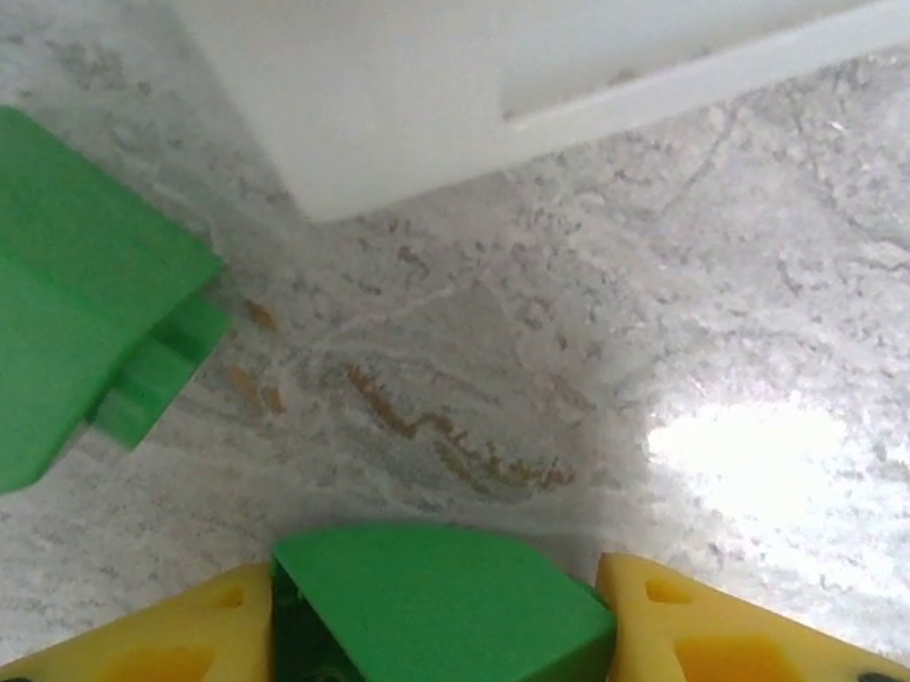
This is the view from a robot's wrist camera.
To center on the green lego at (30, 307), the arm must translate left.
From the wrist cam's viewpoint, getting the tool on the green lego at (30, 307) means going up.
